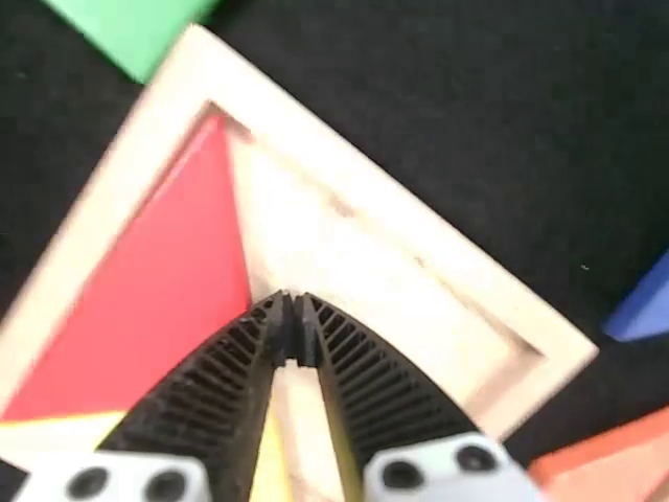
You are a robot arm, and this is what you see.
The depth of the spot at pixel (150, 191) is eleven centimetres.
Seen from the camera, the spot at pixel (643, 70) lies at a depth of eleven centimetres.
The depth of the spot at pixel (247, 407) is nine centimetres.
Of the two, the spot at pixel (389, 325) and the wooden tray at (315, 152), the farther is the spot at pixel (389, 325).
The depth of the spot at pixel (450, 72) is eleven centimetres.
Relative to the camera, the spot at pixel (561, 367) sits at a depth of thirteen centimetres.
